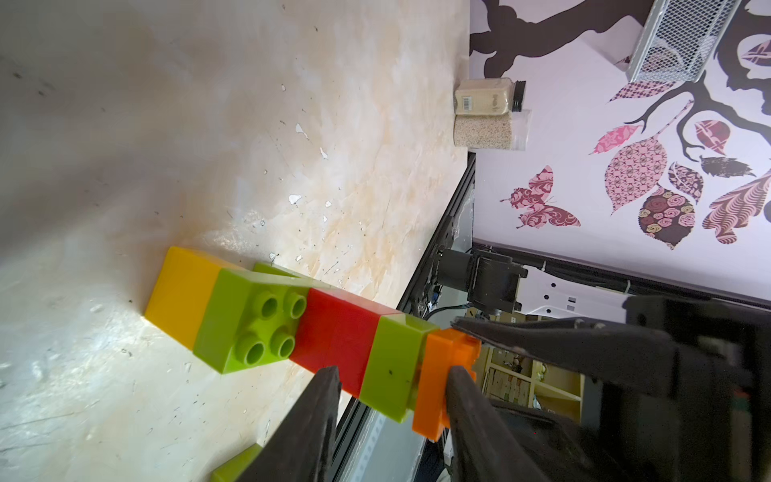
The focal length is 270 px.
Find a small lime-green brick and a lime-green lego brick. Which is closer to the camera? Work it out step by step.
Small lime-green brick: pixel (229, 467), depth ≈ 16.7 cm
Lime-green lego brick: pixel (389, 385), depth ≈ 10.3 cm
Compare the depths: 10.3 < 16.7
Answer: lime-green lego brick
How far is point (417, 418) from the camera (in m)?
0.096
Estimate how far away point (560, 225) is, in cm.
69.2
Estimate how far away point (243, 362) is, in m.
0.100
